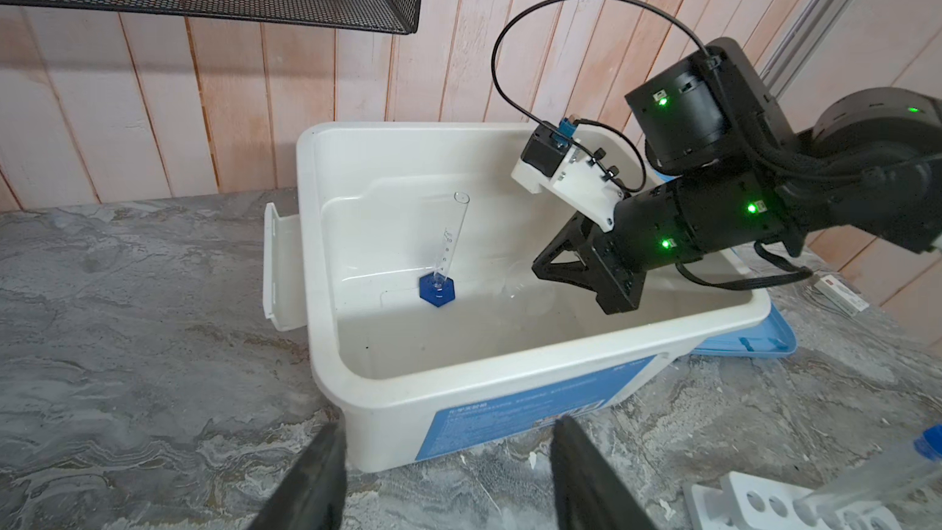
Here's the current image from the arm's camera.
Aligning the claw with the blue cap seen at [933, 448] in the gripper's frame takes 0.308m to the right and 0.154m down.
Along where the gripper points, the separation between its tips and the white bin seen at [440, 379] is 0.090m.
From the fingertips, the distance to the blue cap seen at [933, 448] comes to 0.358m.
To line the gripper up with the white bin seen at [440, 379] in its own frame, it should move 0.001m to the left and 0.081m down.
